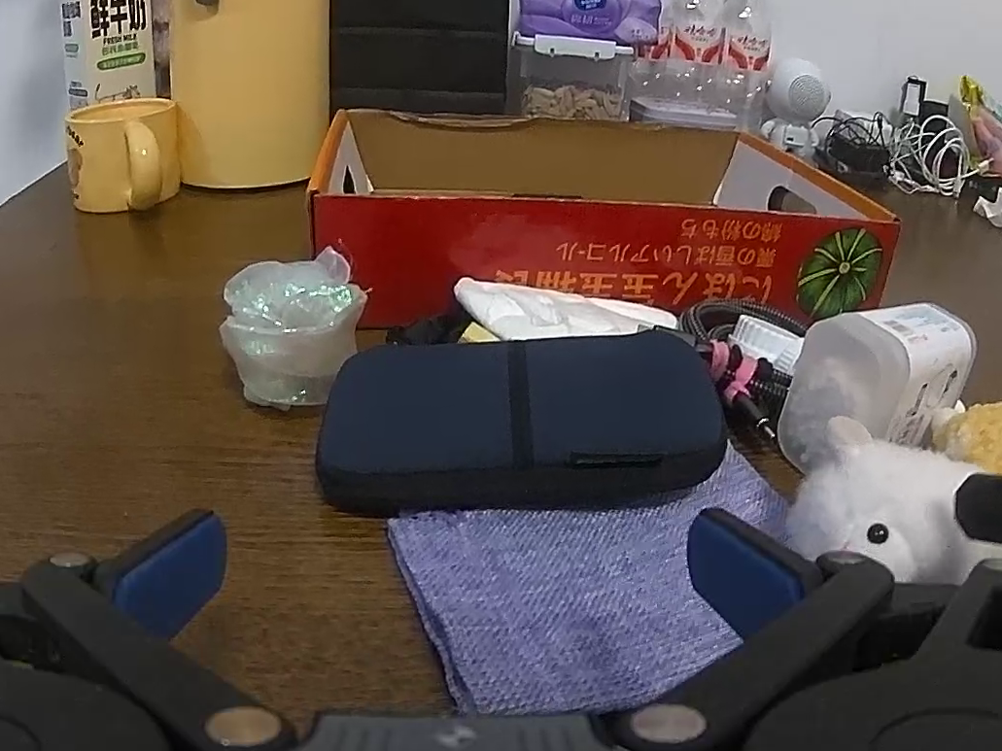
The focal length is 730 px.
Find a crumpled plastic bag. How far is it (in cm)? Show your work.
Location: (290, 329)
Edge pixels: (282, 262), (311, 406)
Size in pixels = sqrt((311 - 282)**2 + (406 - 262)**2) = 147 px
Real size ~ 6.0 cm
Depth = focal length * real size / size in pixels = 730 * 6.0 / 147 = 29.8 cm
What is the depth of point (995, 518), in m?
0.15
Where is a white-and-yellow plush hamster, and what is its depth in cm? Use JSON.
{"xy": [892, 514], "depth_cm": 18.4}
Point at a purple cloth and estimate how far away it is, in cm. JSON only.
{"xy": [562, 611], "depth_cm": 20.4}
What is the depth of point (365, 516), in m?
0.24
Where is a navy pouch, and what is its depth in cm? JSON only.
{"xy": [518, 422], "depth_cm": 24.0}
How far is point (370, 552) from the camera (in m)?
0.23
